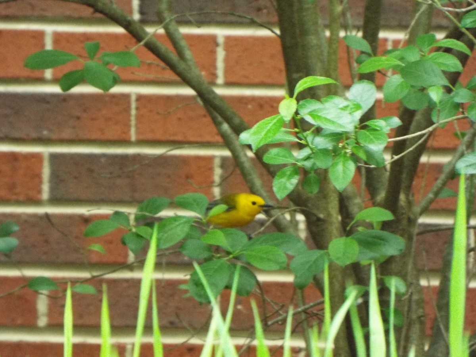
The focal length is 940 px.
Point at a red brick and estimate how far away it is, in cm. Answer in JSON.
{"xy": [127, 176], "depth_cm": 114.9}
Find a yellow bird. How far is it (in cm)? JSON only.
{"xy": [237, 210], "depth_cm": 114.6}
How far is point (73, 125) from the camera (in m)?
1.148
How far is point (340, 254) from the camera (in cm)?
81.5
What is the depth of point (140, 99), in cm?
114.2
